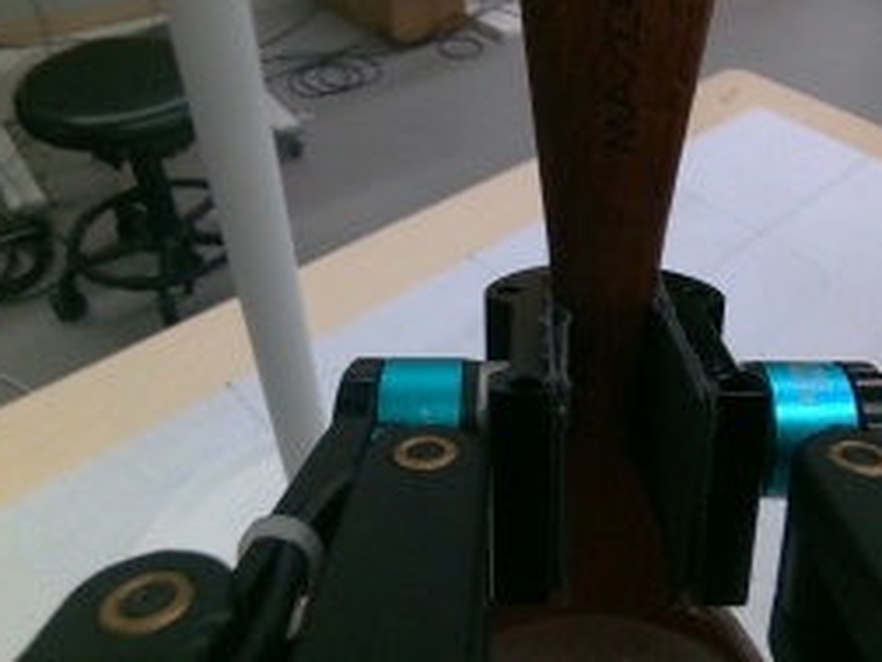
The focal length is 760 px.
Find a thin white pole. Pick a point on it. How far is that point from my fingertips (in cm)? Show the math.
Where the fingertips would meet: at (590, 348), depth ~ 11.4 cm
Thin white pole: at (229, 99), depth ~ 19.5 cm
Forward = object depth - fingertip depth = 19.5 - 11.4 = 8.1 cm
Right of the fingertips ~ -8.6 cm
Down from the fingertips ~ -5.8 cm
Total distance = sqrt(forward**2 + right**2 + down**2) = sqrt(8.1**2 + (-8.6)**2 + (-5.8)**2) = 13.2 cm
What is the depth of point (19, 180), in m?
1.556
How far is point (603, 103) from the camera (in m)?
0.076
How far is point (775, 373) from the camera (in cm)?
7.4
